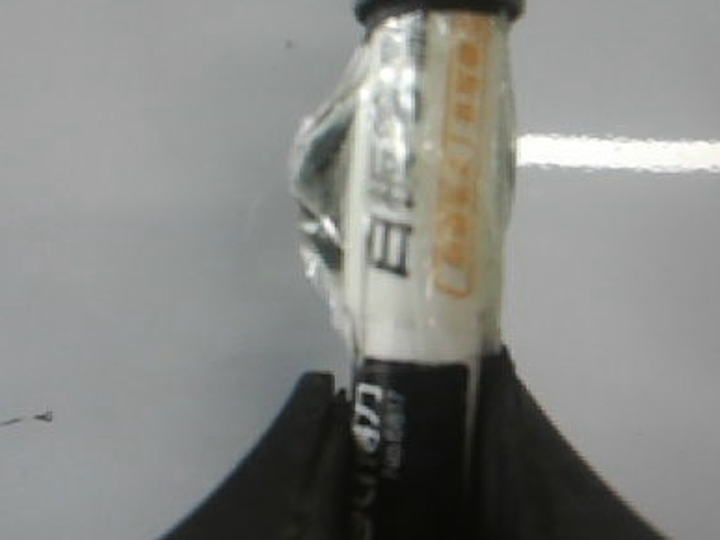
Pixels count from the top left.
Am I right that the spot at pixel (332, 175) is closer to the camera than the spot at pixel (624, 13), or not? yep
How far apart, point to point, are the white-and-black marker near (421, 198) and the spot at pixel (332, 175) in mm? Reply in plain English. Between the white-and-black marker near (421, 198) and the spot at pixel (332, 175), the distance is 16 mm.
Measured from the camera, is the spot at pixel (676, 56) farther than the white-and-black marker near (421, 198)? yep
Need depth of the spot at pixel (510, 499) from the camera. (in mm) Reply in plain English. The spot at pixel (510, 499) lies at roughly 91 mm from the camera.
